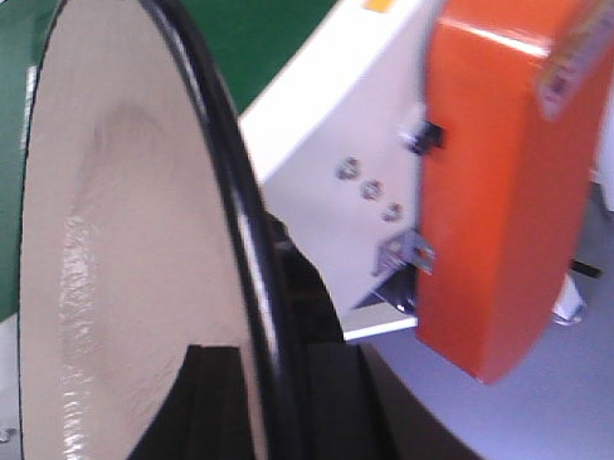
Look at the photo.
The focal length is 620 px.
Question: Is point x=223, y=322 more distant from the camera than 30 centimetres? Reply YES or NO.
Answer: NO.

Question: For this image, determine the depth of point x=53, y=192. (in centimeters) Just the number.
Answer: 22.7

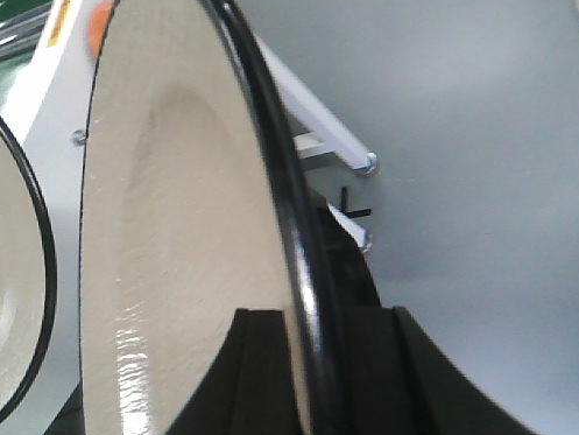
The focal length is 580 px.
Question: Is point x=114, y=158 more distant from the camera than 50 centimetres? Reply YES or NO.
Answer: NO.

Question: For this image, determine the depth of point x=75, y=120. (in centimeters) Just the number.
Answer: 70.7

